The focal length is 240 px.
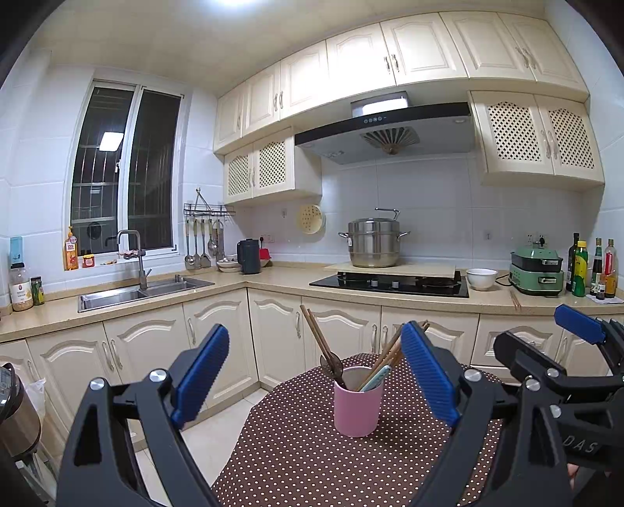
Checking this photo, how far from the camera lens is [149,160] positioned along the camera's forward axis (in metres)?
1.33

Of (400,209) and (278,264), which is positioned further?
(278,264)

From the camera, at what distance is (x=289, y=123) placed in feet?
4.33

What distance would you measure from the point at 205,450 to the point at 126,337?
0.68 metres

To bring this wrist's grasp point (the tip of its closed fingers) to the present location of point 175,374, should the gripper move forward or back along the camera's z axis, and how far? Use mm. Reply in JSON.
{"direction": "back", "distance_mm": 54}

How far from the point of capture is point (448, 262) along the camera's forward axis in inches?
48.93

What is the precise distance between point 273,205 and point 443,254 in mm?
1344

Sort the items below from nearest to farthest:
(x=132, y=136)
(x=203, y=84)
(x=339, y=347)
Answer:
(x=339, y=347)
(x=132, y=136)
(x=203, y=84)

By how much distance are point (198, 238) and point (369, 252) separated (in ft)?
4.12

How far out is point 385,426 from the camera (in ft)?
1.13

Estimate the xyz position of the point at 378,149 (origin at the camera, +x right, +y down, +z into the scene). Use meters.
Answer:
(0.381, -0.654, 1.268)

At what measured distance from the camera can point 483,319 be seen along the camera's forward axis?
27.29 inches

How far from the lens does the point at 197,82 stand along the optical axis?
1.39m

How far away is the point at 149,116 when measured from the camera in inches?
49.26

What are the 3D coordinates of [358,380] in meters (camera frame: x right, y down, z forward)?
(0.078, 0.211, 0.380)

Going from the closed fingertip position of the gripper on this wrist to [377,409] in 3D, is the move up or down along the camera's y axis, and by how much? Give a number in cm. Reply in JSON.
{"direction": "down", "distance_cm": 21.0}

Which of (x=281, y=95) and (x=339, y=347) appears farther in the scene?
(x=281, y=95)

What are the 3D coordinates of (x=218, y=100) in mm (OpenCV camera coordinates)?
(-830, -1392, 1626)

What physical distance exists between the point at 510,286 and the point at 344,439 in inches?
41.03

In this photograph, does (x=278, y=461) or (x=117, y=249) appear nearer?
(x=278, y=461)

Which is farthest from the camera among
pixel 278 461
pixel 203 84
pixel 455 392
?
pixel 203 84

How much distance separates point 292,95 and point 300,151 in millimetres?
377

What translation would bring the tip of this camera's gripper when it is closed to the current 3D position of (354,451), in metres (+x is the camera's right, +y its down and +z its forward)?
(0.065, 0.270, 0.160)

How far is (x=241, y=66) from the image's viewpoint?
4.198 feet

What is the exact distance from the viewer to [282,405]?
0.42 metres

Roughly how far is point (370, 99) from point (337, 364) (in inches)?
48.27

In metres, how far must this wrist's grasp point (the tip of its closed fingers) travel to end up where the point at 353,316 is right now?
0.91
